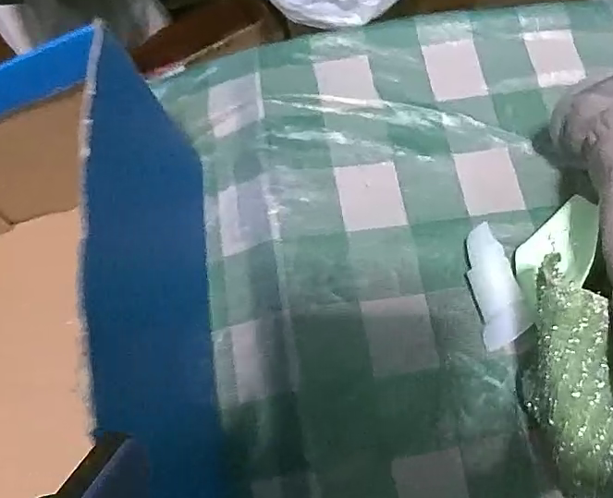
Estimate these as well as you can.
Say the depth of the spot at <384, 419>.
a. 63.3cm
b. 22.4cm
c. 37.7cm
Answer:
b
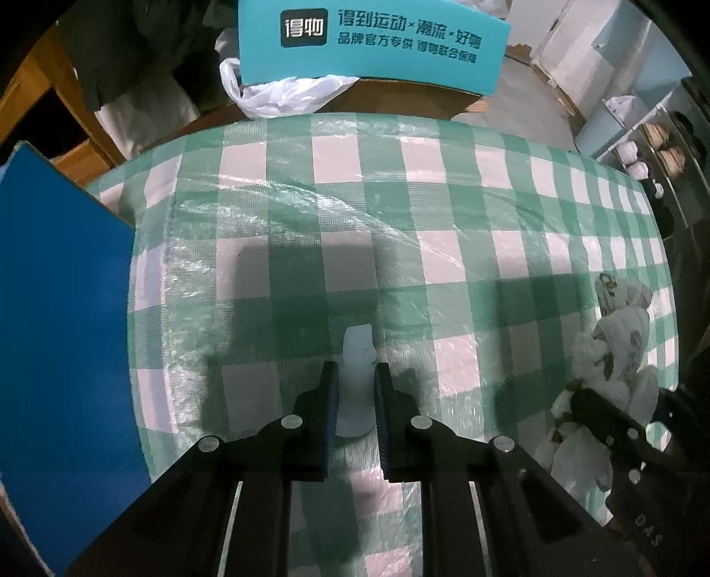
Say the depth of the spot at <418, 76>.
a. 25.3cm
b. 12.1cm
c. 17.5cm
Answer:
a
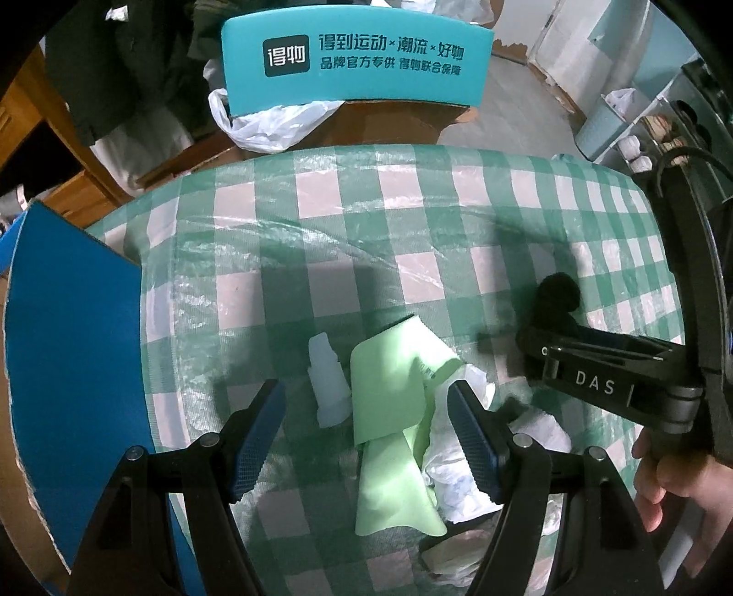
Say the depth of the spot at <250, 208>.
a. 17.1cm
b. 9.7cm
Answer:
a
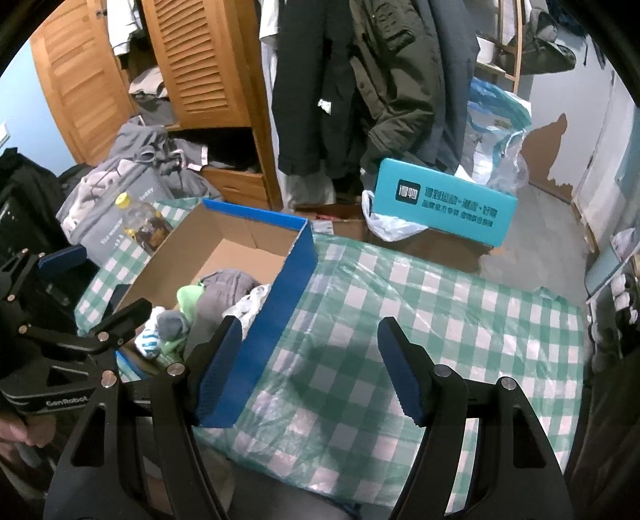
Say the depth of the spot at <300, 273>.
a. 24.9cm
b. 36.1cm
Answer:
b
